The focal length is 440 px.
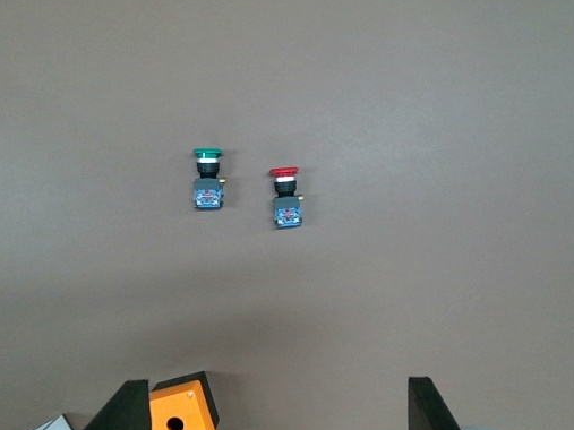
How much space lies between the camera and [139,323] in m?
0.617

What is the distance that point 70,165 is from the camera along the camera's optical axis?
61.0 cm

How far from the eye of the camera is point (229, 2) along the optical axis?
58.8cm

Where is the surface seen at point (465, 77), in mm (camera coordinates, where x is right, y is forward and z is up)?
(240, 578, 184)

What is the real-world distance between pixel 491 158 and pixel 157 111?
0.455 meters

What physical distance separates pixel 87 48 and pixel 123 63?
2.07 inches

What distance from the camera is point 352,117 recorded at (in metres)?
0.588

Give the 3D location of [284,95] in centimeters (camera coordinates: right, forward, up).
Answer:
(-0.2, 59.1, 15.9)

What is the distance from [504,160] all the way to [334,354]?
0.355 m

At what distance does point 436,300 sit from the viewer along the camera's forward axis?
0.595 meters

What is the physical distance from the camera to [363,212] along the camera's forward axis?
23.38 inches

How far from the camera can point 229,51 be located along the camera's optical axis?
23.27 inches

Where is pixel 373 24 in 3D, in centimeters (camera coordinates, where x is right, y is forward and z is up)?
(11.4, 58.0, 25.3)

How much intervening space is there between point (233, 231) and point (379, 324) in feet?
0.786

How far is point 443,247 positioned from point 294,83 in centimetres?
30.0

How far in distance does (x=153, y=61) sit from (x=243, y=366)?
1.423 feet

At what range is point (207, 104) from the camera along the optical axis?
1.957ft

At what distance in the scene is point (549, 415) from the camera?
0.595 meters
